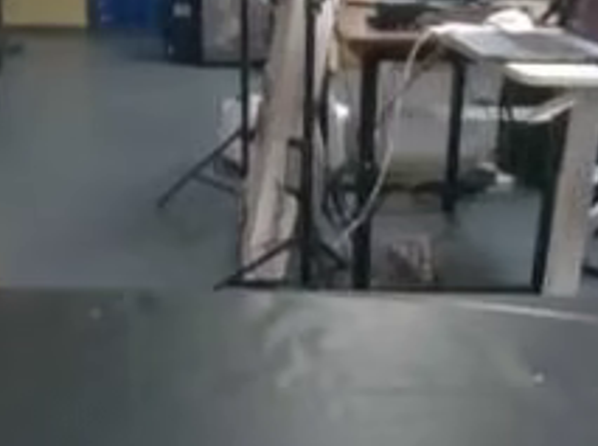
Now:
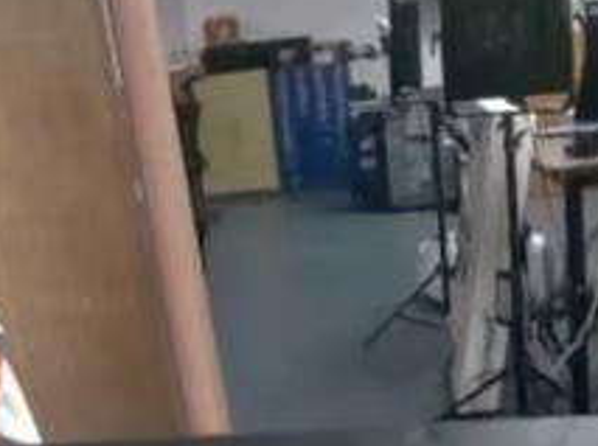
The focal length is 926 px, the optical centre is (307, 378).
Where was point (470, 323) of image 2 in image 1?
[262, 190]
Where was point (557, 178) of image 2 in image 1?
[356, 48]
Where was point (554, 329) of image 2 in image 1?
[342, 203]
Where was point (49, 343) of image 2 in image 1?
out of view
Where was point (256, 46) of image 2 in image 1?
out of view
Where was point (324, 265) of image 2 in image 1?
[123, 114]
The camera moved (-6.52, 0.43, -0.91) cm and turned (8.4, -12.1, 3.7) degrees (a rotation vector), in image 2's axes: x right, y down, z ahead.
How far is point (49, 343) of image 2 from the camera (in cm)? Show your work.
In image 1: out of view, so can't triangulate
Depth by eye ≈ 206.2 cm
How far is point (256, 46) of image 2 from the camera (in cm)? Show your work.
In image 1: out of view, so can't triangulate
Depth by eye ≈ 661.6 cm
